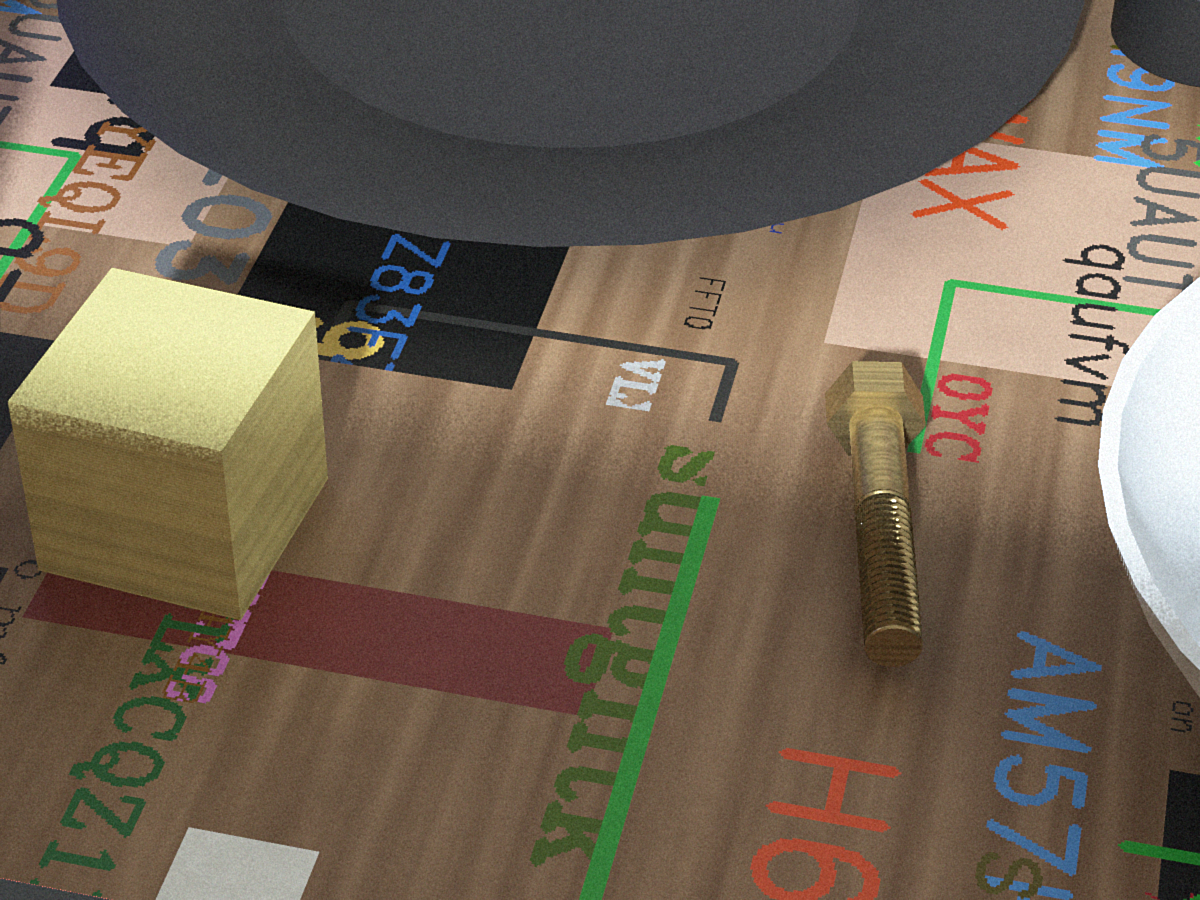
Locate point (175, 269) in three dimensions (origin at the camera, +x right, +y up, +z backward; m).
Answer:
(-0.085, 0.036, -0.528)

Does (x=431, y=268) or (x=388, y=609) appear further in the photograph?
(x=431, y=268)

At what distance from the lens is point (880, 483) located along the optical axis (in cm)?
46.3

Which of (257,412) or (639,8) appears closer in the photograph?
(257,412)

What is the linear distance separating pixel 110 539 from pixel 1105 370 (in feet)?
0.626

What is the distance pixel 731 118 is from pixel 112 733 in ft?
0.671

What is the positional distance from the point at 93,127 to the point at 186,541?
0.497 feet

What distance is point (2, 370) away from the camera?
0.504m

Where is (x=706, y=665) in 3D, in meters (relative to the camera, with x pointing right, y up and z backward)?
(0.018, -0.036, -0.447)

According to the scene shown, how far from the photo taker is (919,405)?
483 mm

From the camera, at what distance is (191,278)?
52.6 centimetres

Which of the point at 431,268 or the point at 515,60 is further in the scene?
the point at 515,60

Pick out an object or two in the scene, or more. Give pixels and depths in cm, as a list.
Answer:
- bolt (883,515): 45.7 cm

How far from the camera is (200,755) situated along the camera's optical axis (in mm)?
430

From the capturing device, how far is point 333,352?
1.669ft

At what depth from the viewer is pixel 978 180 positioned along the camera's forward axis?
0.553 m

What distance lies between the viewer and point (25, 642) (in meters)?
0.449

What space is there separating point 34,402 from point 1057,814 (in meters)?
0.179
